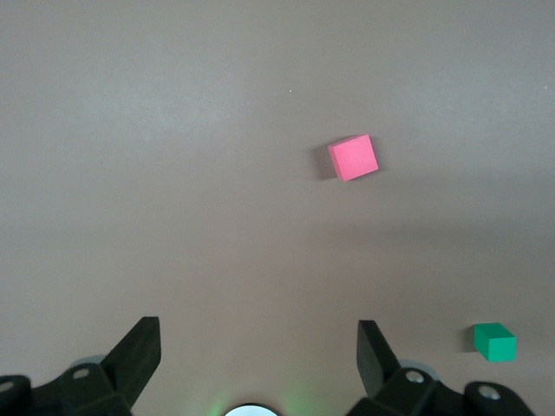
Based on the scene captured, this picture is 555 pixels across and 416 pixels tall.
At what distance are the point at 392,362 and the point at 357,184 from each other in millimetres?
516

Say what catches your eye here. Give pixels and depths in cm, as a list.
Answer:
- green cube (494, 342): 62.0 cm
- pink cube (353, 156): 54.3 cm

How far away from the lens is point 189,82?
0.577 metres

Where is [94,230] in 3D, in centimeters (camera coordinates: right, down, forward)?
(-35.5, 3.7, 63.7)

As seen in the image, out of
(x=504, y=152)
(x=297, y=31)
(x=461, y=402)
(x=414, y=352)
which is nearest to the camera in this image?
(x=461, y=402)

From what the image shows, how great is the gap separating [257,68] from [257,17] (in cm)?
8.0

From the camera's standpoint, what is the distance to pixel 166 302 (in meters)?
0.667

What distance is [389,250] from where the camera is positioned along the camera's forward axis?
25.04 inches

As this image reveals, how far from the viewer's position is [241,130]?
593 mm

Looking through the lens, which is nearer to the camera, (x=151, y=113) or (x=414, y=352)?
(x=151, y=113)

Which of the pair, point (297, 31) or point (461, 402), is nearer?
point (461, 402)

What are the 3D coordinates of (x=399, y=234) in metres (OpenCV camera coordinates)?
(0.223, 0.043, 0.629)

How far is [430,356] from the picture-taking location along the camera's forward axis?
68.5cm

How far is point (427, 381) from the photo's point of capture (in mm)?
102

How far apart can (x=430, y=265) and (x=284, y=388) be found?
39.3 centimetres

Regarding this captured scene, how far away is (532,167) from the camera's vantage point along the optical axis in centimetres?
59.7

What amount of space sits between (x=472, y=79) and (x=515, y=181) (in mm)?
201

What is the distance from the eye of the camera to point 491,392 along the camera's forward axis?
9.4 centimetres
